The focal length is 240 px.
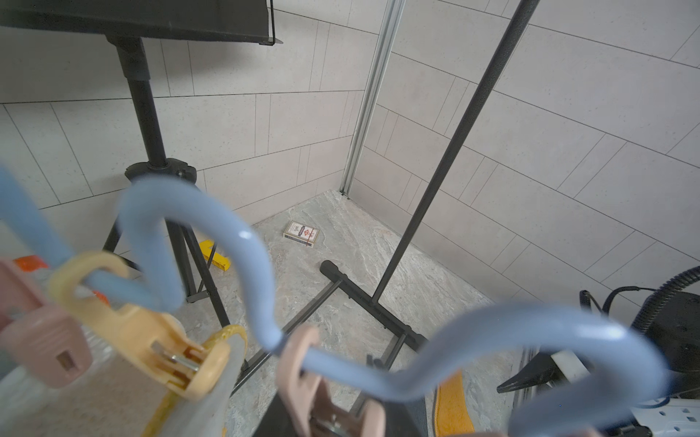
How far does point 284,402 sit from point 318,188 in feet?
2.720

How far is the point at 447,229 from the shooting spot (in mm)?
797

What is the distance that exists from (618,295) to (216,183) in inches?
38.74

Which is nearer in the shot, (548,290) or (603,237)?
(603,237)

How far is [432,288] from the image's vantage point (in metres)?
0.689

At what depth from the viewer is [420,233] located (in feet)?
2.829

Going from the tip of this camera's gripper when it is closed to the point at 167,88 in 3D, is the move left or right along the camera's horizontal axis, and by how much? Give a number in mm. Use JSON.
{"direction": "left", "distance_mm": 280}

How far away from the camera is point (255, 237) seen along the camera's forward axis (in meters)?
0.067

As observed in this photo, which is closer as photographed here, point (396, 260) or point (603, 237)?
point (396, 260)

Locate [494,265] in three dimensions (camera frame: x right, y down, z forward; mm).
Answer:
(470, 104, 743)

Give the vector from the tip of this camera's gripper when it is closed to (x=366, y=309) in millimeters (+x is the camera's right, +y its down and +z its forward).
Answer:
(62, 132, 491)

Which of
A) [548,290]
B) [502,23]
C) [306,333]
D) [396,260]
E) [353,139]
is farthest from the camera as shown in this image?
[353,139]

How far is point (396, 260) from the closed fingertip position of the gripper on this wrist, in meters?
0.397

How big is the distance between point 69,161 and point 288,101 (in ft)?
1.332

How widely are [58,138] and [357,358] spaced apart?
0.582 meters

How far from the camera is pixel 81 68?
317 mm

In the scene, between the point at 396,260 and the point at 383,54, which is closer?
the point at 396,260

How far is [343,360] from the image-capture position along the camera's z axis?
0.082 metres

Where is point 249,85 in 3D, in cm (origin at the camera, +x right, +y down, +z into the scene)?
(-18.6, -27.5, 49.8)

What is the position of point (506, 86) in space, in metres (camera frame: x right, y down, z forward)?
(0.404, -0.324, 0.590)

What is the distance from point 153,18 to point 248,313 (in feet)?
0.918

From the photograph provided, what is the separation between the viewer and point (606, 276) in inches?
23.12

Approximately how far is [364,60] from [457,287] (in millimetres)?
684

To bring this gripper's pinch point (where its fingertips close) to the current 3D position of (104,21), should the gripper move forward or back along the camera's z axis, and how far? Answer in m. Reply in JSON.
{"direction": "forward", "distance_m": 0.089}

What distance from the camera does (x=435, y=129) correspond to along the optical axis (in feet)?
2.372

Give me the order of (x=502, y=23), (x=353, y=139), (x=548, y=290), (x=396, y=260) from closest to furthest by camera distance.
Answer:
(x=396, y=260), (x=502, y=23), (x=548, y=290), (x=353, y=139)

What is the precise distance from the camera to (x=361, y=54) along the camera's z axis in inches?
27.07
